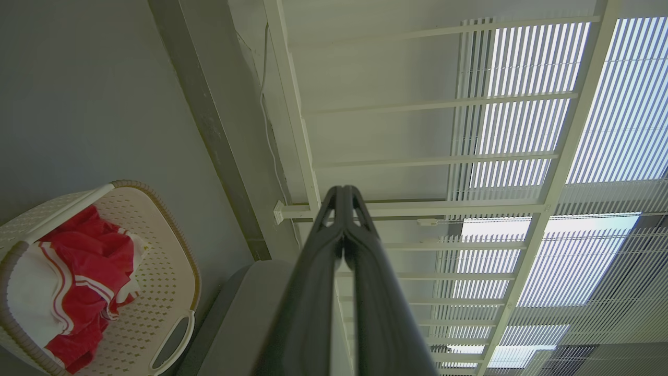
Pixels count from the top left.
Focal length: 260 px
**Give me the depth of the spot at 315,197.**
Roughly 0.902 meters

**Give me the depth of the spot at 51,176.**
Roughly 0.351 meters

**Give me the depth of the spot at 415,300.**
Roughly 1.182 meters

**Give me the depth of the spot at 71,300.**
Roughly 0.316 meters

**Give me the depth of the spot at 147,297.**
Roughly 0.455 meters

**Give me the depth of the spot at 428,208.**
Roughly 0.900 meters

